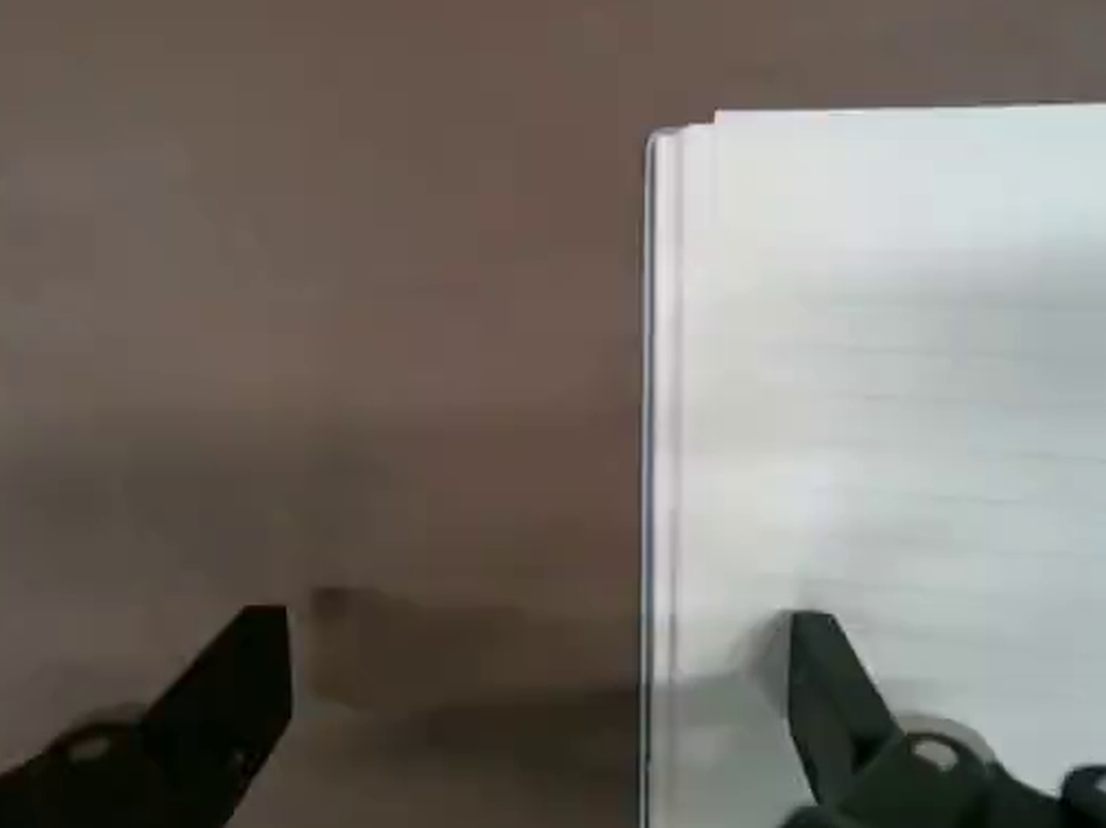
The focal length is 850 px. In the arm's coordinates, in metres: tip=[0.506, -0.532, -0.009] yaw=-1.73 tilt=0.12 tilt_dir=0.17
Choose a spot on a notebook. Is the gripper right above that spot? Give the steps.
Notebook: at (965, 346)
Going straight down, the gripper lands at: (542, 621)
Offset right in the picture: about 0.071 m
Offset up in the picture: about 0.050 m
Picture right, in the arm's axes = (cos(yaw), sin(yaw)) = (cos(-1.73), sin(-1.73)) = (-0.159, -0.987)
Picture up, in the arm's axes = (-sin(yaw), cos(yaw)) = (0.987, -0.159)
Move = offset right * picture right + offset up * picture up = 0.071 * (-0.159, -0.987) + 0.050 * (0.987, -0.159) = (0.038, -0.078) m
New position = tip + move = (0.506, -0.532) + (0.038, -0.078) = (0.544, -0.610) m
Length of the move = sqrt(0.038^2 + (-0.078)^2) = 0.087 m
Lined up (within 0.02 m)? 0.087 >= 0.02, so no
